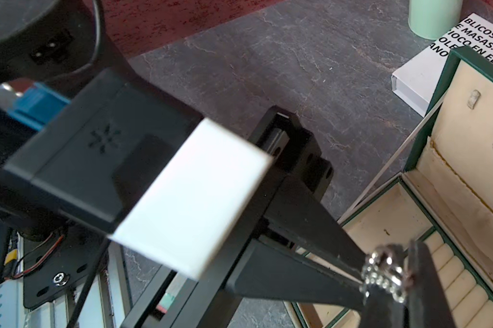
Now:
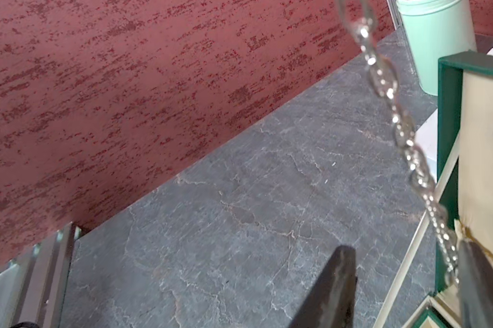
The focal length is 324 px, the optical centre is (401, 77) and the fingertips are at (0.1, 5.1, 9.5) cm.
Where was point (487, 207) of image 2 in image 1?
[450, 134]
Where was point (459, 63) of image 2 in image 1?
[463, 59]
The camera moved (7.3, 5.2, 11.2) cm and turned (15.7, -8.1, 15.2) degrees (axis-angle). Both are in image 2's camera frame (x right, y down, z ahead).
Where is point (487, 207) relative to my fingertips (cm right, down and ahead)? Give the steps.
Same point in image 1: (450, 134)
Lens distortion: small
Corrected for the turn = (450, 134) rotated by (-15.7, 8.1, -15.2) degrees = (532, 212)
Disparity in x = 532 − 487 = 45 px
Pixels from centre = 532 − 401 = 131 px
Depth = (focal length × move right − pixels from centre × move ahead) / disparity = (324 × 7.3 − 131 × 11.2) / 45 = (2365.2 − 1467.2) / 45 = 898 / 45 = 20.0 cm
Right of the camera ≈ 5.3 cm
Down from the camera ≈ 7.5 cm
From the fingertips = (right, down, depth) − fingertips = (5.3, 7.5, 20.0) − (0.1, 5.1, 9.5) = (5.2, 2.4, 10.5) cm
Is that point where the fingertips would close? no
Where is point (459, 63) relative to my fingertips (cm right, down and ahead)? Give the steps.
Same point in image 1: (463, 59)
Lens distortion: small
Corrected for the turn = (463, 59) rotated by (-15.7, 8.1, -15.2) degrees = (518, 126)
Disparity in y = 126 − 63 = 63 px
Pixels from centre = 126 − 77 = 49 px
Depth = (focal length × move down − pixels from centre × move ahead) / disparity = (324 × 5.2 − 49 × 11.2) / 63 = (1684.8 − 548.8) / 63 = 1136 / 63 = 18.0 cm
Right of the camera = (x − centre x) × depth / focal length = (459 − 401) × 18.0 / 324 = 3.2 cm
Down from the camera = (y − centre y) × depth / focal length = (63 − 77) × 18.0 / 324 = -0.8 cm
From the fingertips = (right, down, depth) − fingertips = (3.2, -0.8, 18.0) − (0.1, 5.1, 9.5) = (3.1, -5.9, 8.5) cm
Is that point where the fingertips would close? no
